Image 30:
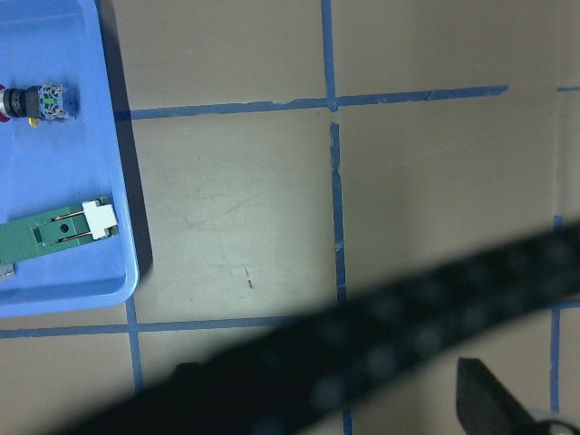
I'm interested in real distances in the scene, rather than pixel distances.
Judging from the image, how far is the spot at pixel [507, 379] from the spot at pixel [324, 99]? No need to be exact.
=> about 15 in
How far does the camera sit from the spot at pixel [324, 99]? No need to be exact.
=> about 17 in
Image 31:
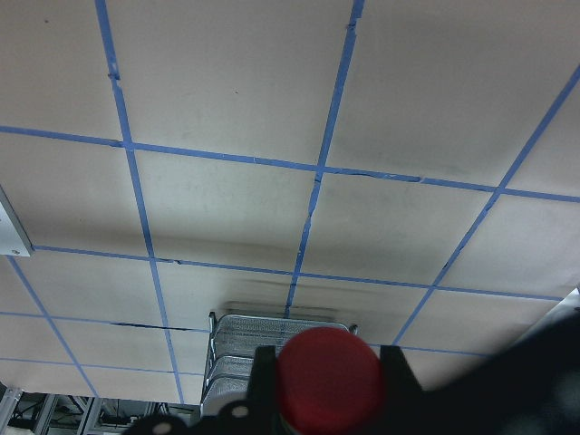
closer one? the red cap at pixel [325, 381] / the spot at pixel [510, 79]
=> the red cap at pixel [325, 381]
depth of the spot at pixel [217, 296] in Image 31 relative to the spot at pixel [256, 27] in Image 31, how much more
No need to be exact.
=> about 14 in
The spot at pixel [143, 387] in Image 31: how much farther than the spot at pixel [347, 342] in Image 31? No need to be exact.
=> about 34 in
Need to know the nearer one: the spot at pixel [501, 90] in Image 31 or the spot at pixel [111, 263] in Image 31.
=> the spot at pixel [501, 90] in Image 31
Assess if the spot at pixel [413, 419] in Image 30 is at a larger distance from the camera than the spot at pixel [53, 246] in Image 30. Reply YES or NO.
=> YES
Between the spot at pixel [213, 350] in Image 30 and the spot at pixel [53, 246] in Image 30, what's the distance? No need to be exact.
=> about 8 in
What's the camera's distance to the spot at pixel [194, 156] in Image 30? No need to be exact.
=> about 18 in
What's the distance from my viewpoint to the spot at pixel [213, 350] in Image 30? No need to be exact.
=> about 19 in
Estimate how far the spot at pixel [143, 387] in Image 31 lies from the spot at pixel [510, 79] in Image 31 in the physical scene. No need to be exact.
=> about 39 in
